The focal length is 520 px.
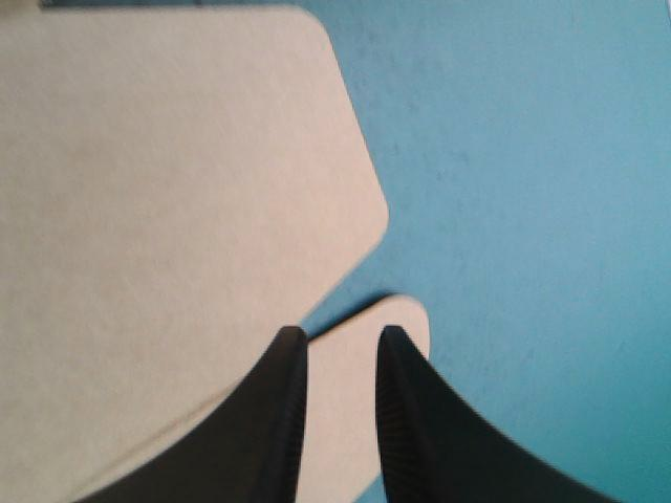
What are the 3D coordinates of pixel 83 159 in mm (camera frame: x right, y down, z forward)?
(-101, -27, 210)

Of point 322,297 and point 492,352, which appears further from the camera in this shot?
point 492,352

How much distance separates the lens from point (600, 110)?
34.6 cm

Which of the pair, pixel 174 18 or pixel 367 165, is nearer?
pixel 174 18

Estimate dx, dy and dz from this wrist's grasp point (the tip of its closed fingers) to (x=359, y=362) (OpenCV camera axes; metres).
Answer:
(0.012, 0.042, 0.161)

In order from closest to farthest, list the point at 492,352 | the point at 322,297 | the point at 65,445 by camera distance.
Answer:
the point at 65,445, the point at 322,297, the point at 492,352

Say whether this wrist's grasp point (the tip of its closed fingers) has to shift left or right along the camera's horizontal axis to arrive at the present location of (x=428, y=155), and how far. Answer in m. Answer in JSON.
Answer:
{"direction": "right", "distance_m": 0.051}

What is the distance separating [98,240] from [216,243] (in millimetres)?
49

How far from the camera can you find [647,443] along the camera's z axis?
0.42 m

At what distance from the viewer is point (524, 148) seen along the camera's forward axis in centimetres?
32.2

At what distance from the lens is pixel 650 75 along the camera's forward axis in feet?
1.20

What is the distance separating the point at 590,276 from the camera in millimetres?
362

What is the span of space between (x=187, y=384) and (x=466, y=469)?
19.9 centimetres

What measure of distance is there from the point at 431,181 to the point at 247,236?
4.33 inches

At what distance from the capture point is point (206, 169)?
23.3cm

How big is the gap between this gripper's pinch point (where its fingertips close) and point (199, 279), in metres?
0.13

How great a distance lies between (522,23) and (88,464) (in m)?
0.32

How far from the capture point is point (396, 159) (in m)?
0.28

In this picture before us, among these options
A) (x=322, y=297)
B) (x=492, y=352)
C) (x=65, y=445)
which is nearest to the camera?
(x=65, y=445)

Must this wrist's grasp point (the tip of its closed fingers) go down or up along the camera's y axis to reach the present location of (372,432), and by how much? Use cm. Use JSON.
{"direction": "down", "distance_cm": 8.3}

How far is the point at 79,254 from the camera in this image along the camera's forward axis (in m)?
0.21

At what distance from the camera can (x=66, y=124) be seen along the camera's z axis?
205 mm

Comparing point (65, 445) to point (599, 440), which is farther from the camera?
point (599, 440)

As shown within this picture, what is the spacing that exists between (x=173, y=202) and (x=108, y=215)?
2.7 centimetres

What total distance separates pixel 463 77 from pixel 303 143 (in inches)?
4.18

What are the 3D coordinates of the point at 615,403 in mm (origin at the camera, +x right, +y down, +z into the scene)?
(210, 132, 390)

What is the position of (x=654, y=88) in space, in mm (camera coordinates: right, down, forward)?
(226, -98, 369)
